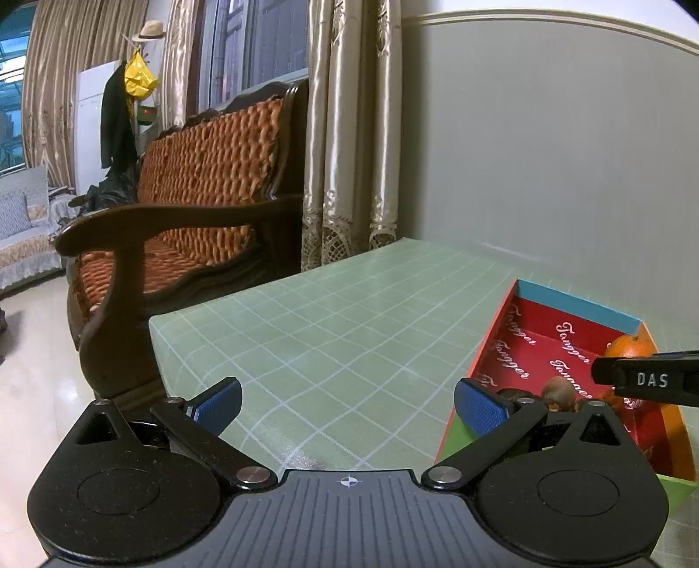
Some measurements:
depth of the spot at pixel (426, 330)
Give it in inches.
13.1
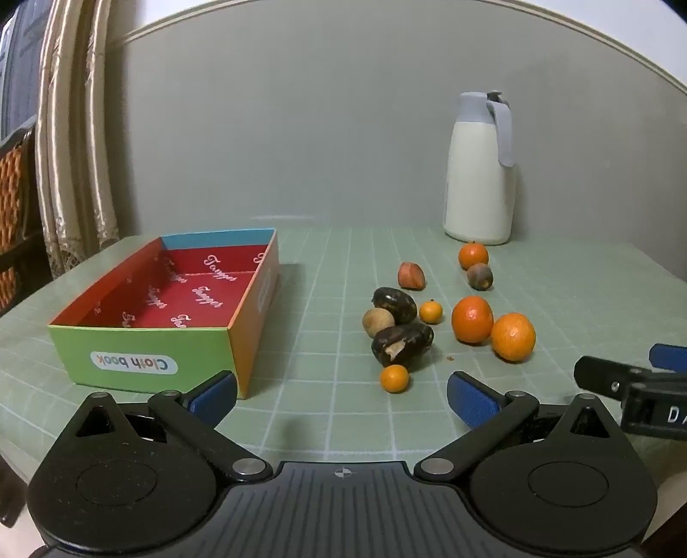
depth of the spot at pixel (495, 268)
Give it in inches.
16.4
